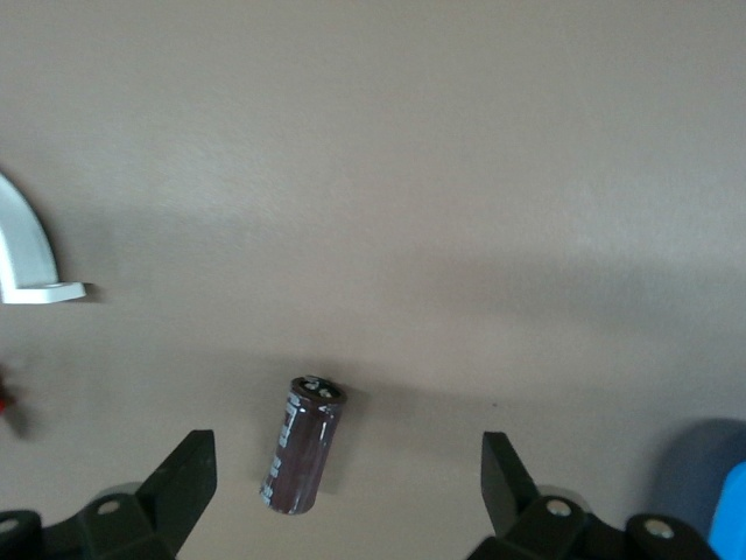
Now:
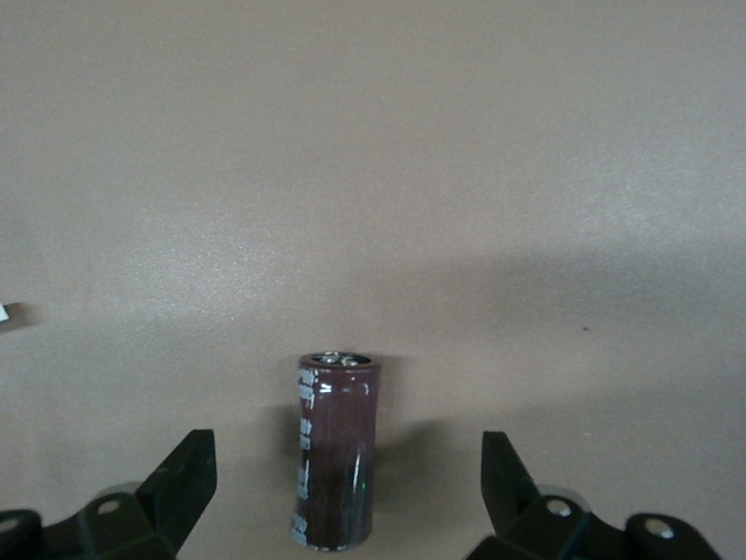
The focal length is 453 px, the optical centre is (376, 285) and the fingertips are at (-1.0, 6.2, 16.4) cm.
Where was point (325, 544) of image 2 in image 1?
[282, 508]
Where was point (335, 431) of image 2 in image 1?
[303, 441]
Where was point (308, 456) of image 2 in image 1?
[282, 451]
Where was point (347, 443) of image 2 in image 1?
[311, 449]
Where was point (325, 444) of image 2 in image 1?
[295, 448]
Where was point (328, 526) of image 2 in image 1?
[286, 499]
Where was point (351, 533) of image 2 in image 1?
[299, 506]
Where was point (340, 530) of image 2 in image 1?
[294, 502]
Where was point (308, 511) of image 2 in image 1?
[275, 485]
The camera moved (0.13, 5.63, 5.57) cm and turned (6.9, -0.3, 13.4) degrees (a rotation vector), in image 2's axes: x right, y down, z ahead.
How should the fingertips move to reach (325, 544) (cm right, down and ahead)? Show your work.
Same point in image 1: (282, 508)
Lens distortion: small
Without the rotation = (282, 508) rotated by (-6.9, 0.3, -13.4) degrees = (342, 597)
Shift in y = 597 - 544 = 53 px
Pixels from centre = 597 - 285 = 312 px
Depth = (focal length × move down - pixels from centre × move ahead) / shift = (453 × 5.63 - 312 × 5.57) / 53 = (2550.39 - 1737.84) / 53 = 812.55 / 53 = 15.3 cm
Right of the camera = (x - centre x) × depth / focal length = (325 - 376) × 15.3 / 453 = -1.7 cm
Down from the camera = (y - centre y) × depth / focal length = (544 - 285) × 15.3 / 453 = 8.7 cm
Offset = (right, down, depth) - fingertips = (-1.7, 8.7, 15.3) - (-1.0, 6.2, 16.4) = (-0.7, 2.5, -1.1) cm
Between the fingers? no
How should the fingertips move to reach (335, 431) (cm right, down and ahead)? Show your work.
Same point in image 1: (303, 441)
Lens distortion: small
Without the rotation = (303, 441) rotated by (-6.9, 0.3, -13.4) degrees = (348, 518)
Shift in y = 518 - 431 = 87 px
Pixels from centre = 518 - 285 = 233 px
Depth = (focal length × move down - pixels from centre × move ahead) / shift = (453 × 5.63 - 233 × 5.57) / 87 = (2550.39 - 1297.81) / 87 = 1252.58 / 87 = 14.4 cm
Right of the camera = (x - centre x) × depth / focal length = (335 - 376) × 14.4 / 453 = -1.3 cm
Down from the camera = (y - centre y) × depth / focal length = (431 - 285) × 14.4 / 453 = 4.6 cm
Offset = (right, down, depth) - fingertips = (-1.3, 4.6, 14.4) - (-1.0, 6.2, 16.4) = (-0.3, -1.6, -2.0) cm
Between the fingers? maybe
